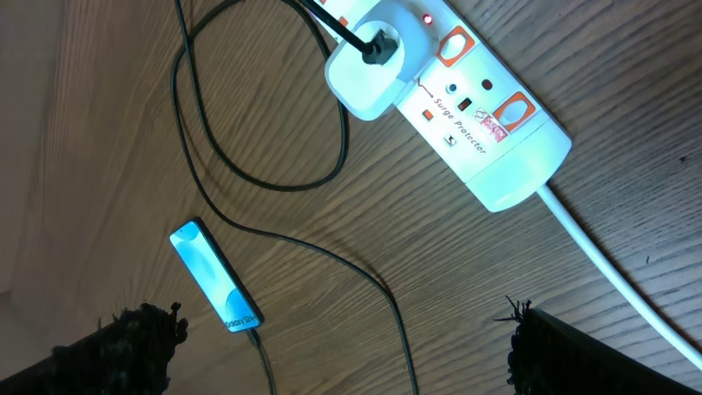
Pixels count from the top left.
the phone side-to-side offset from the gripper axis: Left 0.171 meters.
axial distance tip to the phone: 0.295 meters.
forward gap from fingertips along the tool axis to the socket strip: 0.151 meters.
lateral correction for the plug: Right.
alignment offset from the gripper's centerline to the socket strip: Right 0.083 meters, up 0.021 meters.
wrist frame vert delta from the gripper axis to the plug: Up 0.065 meters.
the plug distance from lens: 0.200 meters.
